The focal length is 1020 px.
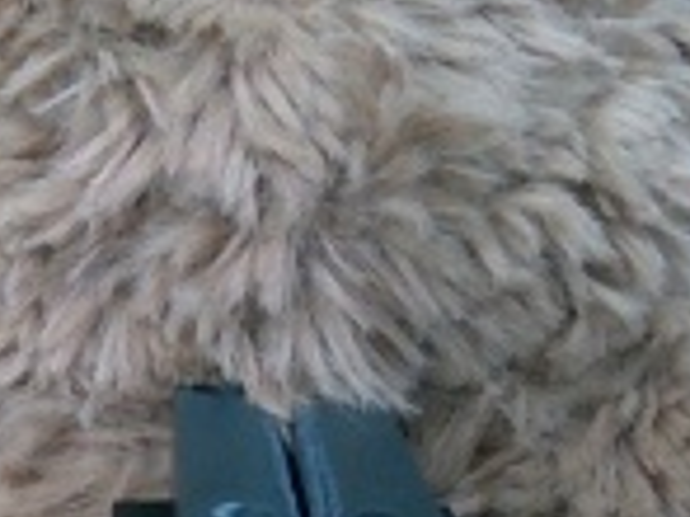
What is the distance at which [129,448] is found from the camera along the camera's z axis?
95 millimetres

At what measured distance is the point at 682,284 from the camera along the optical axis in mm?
108

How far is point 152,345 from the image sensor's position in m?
0.09

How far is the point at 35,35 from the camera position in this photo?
0.10m

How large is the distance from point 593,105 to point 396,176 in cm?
2.3

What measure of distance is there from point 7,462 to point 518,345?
0.05 metres

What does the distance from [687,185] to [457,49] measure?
0.03 metres

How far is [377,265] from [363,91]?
1.6 cm

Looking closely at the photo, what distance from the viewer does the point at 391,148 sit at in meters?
0.10

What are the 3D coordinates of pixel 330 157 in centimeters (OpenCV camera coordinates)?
(-0.2, -0.9, 9.5)

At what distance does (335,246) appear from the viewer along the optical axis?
0.10 metres

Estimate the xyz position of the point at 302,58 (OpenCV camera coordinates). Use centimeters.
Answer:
(-0.4, -1.8, 9.7)

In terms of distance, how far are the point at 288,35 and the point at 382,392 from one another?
0.04m

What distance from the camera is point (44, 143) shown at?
0.09 m

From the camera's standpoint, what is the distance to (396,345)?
0.10m

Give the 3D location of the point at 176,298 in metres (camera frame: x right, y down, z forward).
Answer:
(-0.016, 0.004, 0.094)

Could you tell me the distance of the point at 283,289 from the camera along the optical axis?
0.10m

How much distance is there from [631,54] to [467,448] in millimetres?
44
